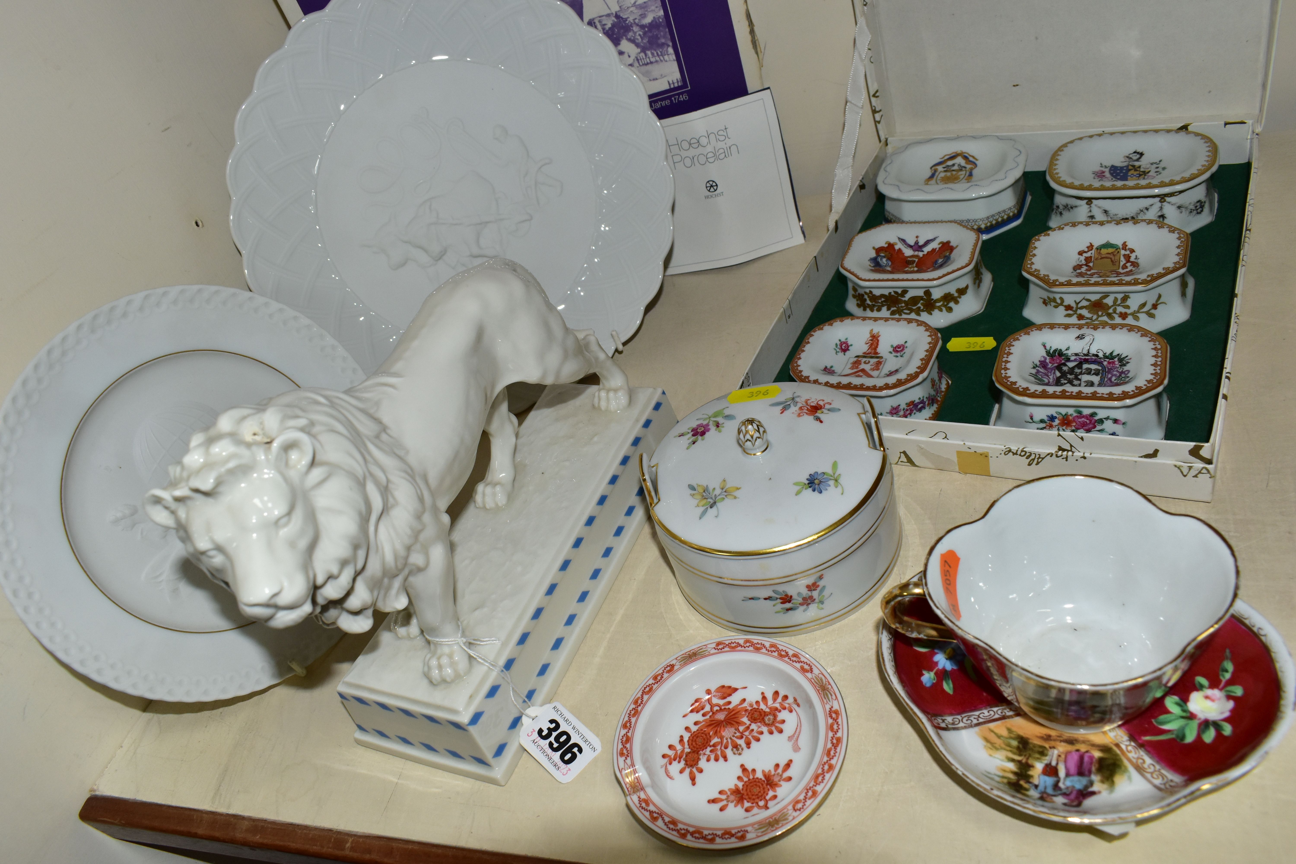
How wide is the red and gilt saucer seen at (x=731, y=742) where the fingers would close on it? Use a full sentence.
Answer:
The span of the red and gilt saucer seen at (x=731, y=742) from edge to edge is 0.088 metres.
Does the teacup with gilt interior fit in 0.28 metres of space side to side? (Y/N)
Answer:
Y
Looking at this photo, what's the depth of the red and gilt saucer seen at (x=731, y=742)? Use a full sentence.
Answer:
The depth at the red and gilt saucer seen at (x=731, y=742) is 0.449 metres.
